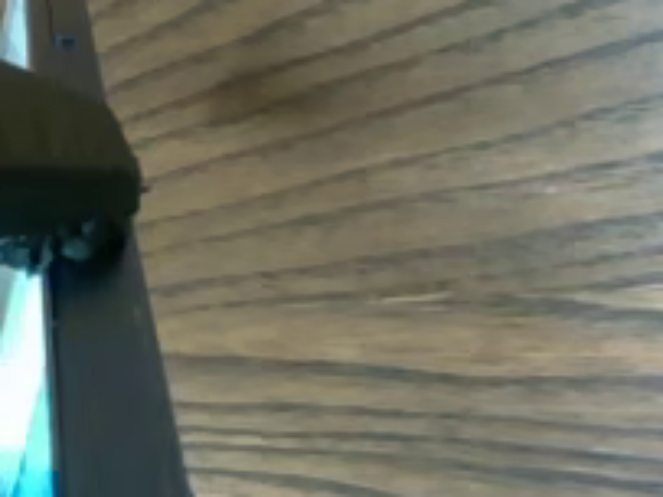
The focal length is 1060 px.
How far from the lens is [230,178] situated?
0.215 meters

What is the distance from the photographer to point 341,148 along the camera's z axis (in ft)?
0.662

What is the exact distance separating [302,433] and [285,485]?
0.011 metres

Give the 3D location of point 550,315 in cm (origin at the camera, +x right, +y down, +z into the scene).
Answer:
(3.3, 1.0, 18.5)

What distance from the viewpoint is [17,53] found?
113 millimetres

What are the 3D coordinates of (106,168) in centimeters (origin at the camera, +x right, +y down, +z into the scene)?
(-1.7, -0.6, 7.9)

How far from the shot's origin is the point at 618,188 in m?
0.177

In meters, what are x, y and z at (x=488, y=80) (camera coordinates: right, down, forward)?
(0.025, -0.028, 0.186)

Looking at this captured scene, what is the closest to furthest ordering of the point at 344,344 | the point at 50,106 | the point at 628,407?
1. the point at 50,106
2. the point at 628,407
3. the point at 344,344

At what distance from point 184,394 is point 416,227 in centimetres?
6.4

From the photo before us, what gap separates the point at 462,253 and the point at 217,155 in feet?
0.177

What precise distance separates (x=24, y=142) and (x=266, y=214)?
138mm

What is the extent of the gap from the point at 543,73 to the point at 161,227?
8.5 centimetres

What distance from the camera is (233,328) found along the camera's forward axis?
8.58 inches

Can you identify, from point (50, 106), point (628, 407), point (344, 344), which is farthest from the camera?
point (344, 344)

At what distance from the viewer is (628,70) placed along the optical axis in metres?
0.175

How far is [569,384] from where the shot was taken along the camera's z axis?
18.4 cm

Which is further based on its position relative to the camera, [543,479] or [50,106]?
[543,479]

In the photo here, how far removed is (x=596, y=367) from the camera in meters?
0.182

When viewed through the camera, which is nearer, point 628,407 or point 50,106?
point 50,106

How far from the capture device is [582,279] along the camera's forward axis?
0.181 metres

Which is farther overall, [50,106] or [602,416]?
[602,416]
